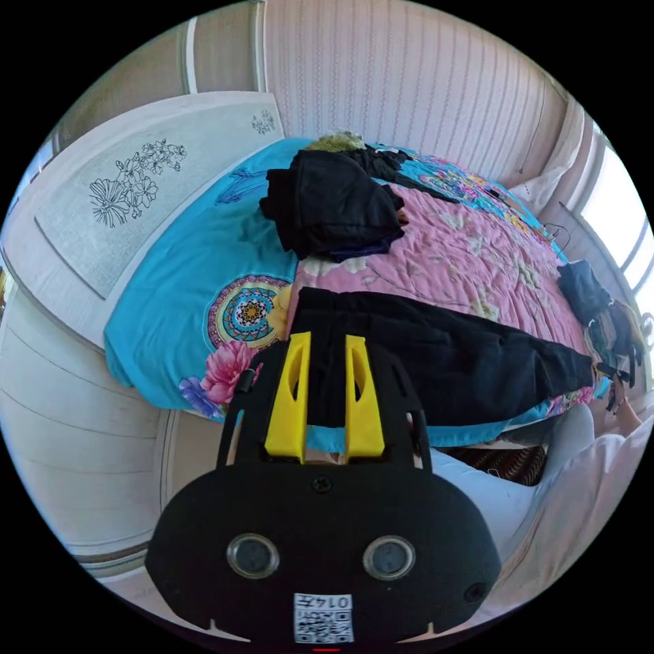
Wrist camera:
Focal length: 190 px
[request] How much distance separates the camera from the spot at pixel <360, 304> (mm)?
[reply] Approximately 415 mm.
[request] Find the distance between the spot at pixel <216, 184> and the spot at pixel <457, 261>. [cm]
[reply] Approximately 130 cm.
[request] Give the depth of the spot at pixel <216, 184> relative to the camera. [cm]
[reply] Approximately 80 cm.
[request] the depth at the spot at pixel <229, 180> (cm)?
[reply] Approximately 86 cm.
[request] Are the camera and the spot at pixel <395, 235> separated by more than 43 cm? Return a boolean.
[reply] True
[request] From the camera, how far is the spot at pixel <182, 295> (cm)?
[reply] Approximately 48 cm.
